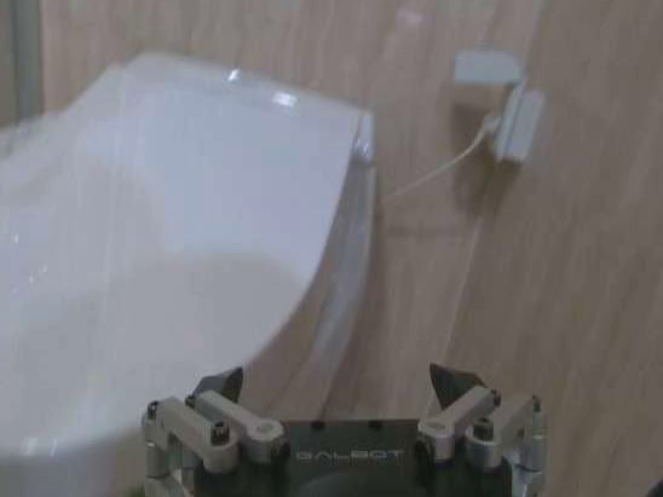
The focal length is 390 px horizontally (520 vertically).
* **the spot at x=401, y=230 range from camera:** 833 millimeters
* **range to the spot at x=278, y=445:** 120 millimeters
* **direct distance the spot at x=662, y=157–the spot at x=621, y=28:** 177 millimeters
